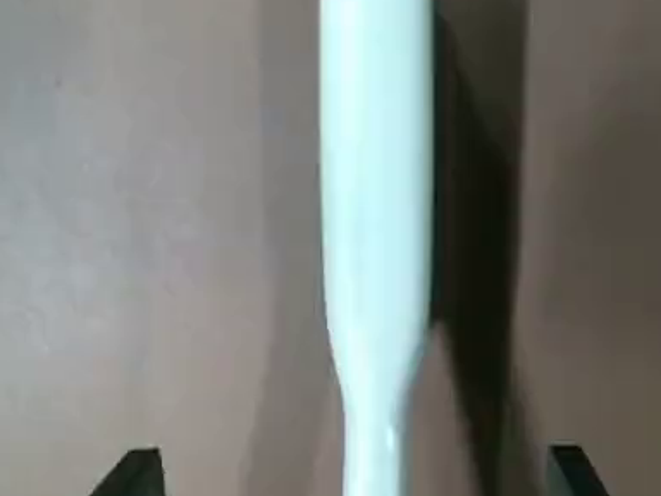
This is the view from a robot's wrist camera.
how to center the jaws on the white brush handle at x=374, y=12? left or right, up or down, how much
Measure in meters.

Right 0.000 meters, then up 0.115 meters.

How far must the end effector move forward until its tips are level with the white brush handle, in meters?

Around 0.075 meters.

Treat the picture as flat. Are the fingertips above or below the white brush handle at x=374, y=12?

Below.

